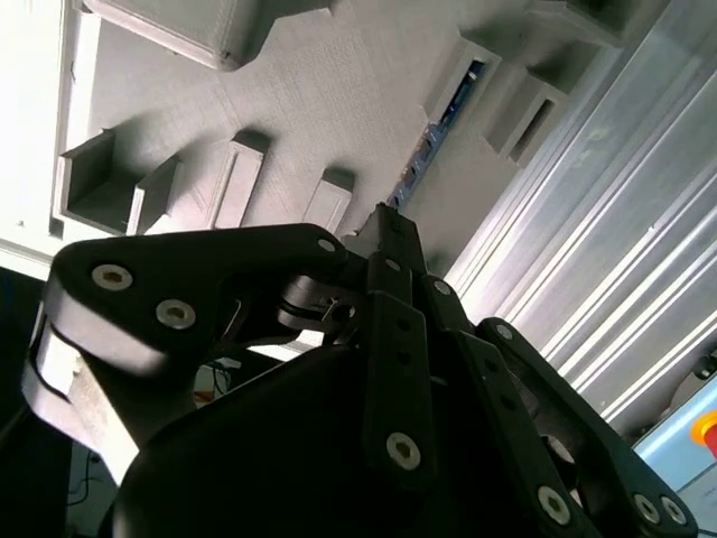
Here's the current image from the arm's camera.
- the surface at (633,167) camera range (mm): 228
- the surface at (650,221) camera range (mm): 245
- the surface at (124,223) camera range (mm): 217
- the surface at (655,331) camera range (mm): 285
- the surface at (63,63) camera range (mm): 211
